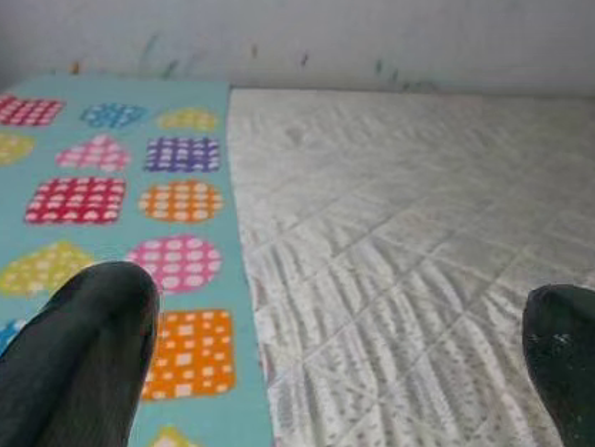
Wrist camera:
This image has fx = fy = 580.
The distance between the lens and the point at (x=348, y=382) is 588 mm.
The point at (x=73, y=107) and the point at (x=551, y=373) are 1187 mm apart.
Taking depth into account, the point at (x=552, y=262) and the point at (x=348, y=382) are 393 mm apart.
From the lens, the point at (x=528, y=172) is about 1076 mm away.
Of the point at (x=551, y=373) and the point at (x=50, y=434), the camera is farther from the point at (x=551, y=373).
